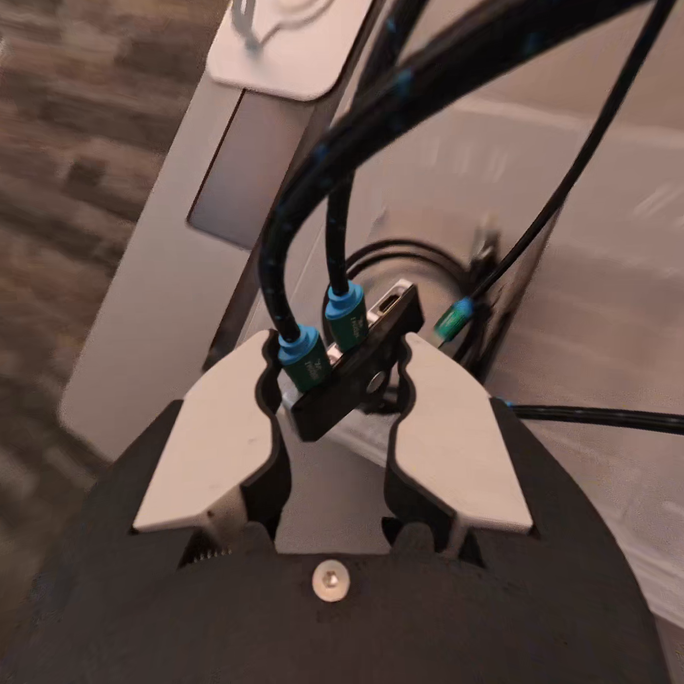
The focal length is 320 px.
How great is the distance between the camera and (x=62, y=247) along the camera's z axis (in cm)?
144.5

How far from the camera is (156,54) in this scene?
1431 mm

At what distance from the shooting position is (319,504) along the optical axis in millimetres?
281

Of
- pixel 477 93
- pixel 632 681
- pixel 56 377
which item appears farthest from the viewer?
pixel 56 377

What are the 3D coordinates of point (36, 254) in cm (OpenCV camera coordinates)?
(-138.7, -39.2, 148.3)

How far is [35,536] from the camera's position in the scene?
1.298 metres

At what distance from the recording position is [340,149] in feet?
0.178

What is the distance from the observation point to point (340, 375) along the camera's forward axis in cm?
12.5

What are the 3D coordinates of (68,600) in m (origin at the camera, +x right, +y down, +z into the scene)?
(-0.042, 0.040, 0.048)

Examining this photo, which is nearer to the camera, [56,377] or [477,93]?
[477,93]

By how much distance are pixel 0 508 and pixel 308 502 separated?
191.2 cm

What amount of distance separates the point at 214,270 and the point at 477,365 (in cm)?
27.6

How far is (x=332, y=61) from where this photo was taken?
0.339 m

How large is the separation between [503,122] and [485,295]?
0.102 metres

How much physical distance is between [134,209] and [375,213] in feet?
4.723

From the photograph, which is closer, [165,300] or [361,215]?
[361,215]

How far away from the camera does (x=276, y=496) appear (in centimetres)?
7.1

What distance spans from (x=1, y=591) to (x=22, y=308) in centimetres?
122.0

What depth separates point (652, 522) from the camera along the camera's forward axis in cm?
21.2

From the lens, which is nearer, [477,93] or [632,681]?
[632,681]

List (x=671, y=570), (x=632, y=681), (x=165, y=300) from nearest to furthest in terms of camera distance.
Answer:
(x=632, y=681), (x=671, y=570), (x=165, y=300)

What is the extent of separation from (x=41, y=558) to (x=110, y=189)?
5.127 feet

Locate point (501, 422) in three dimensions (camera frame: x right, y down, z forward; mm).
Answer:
(43, 22, 84)
